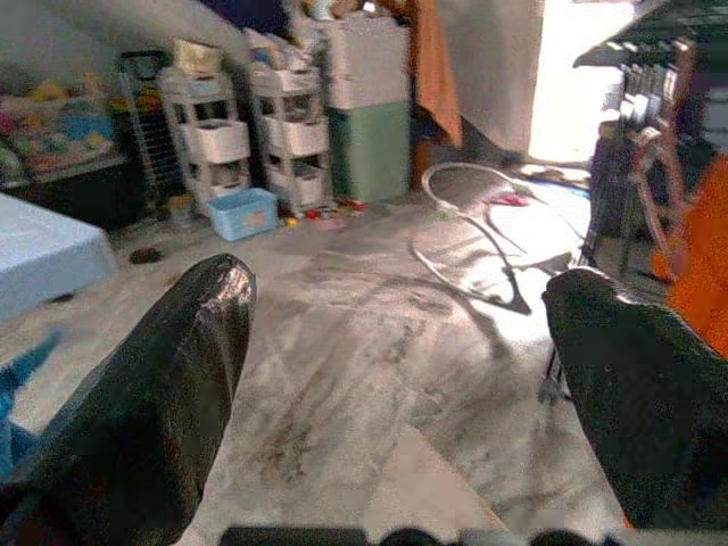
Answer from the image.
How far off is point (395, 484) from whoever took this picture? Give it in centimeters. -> 94.3 centimeters
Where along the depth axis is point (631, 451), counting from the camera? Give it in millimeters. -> 74 millimeters
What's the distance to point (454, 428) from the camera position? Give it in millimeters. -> 1056 millimeters
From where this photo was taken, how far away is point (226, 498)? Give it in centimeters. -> 93.8 centimeters
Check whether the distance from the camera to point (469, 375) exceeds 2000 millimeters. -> No
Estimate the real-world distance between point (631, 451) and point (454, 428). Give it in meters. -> 1.050 meters
